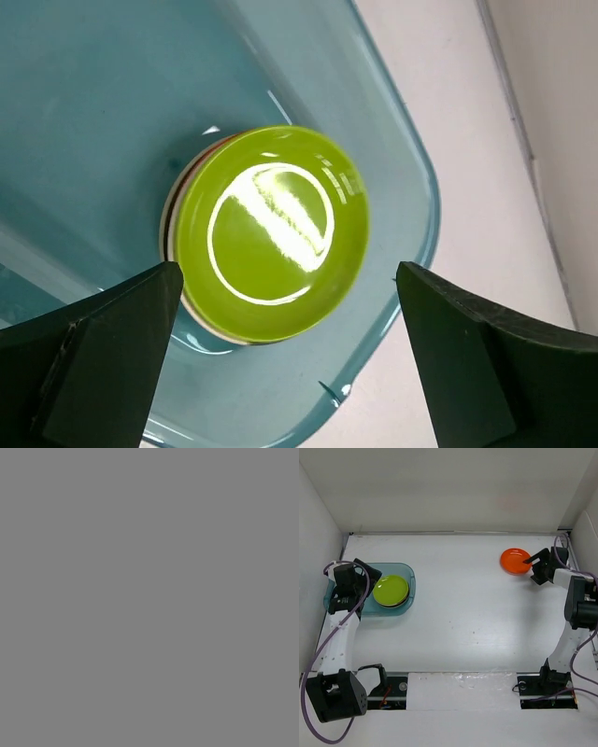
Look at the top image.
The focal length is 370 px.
the teal plastic bin near (411, 253) axial distance ahead of gripper (metres): 0.155
the lime green plate near (271, 229) forward offset from fingertips along the tool axis (metres): 0.076
the teal plastic bin near (411, 253) lateral offset from jaws (metres; count right as positive): +0.130
the lime green plate near (271, 229) lateral offset from jaws (metres; positive means right): -0.014
